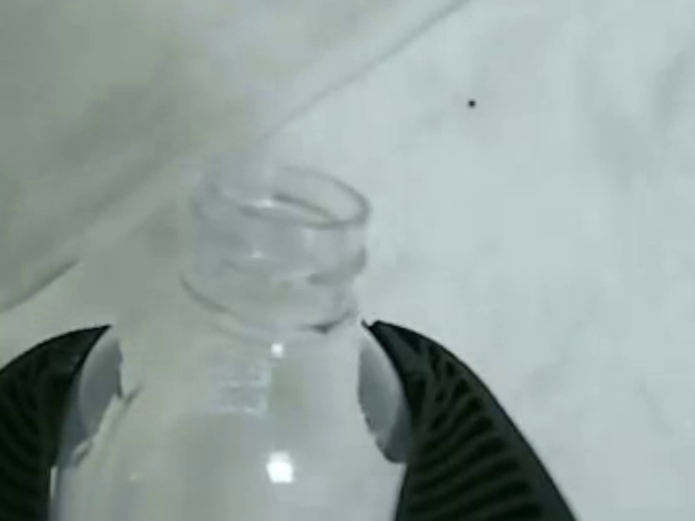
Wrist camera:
- Need to know if the spot at pixel (51,418) is further from the camera than the uncapped bottle near (276,248).
Options: No | Yes
- No
- Is the spot at pixel (668,320) in excess of 11 cm from the lens?
Options: No | Yes
- Yes
- Does the spot at pixel (194,334) or the spot at pixel (660,518) sit farther from the camera?
Options: the spot at pixel (194,334) | the spot at pixel (660,518)
- the spot at pixel (660,518)
- How far is the spot at pixel (436,324) from where the picture was taken?
Options: 67.7 cm | 31.4 cm | 14.6 cm | 6.8 cm
- 14.6 cm
- Which of these two is further from the camera: the spot at pixel (32,201), the spot at pixel (645,389)?
Options: the spot at pixel (32,201) | the spot at pixel (645,389)
- the spot at pixel (645,389)
- Work out how far the uncapped bottle near (276,248) is from the spot at pixel (660,518).
Options: 13.5 cm | 8.5 cm
- 8.5 cm
- Distance from the spot at pixel (436,324) to the spot at pixel (668,320)?
Options: 7.5 cm | 3.7 cm | 10.7 cm | 5.3 cm
- 3.7 cm
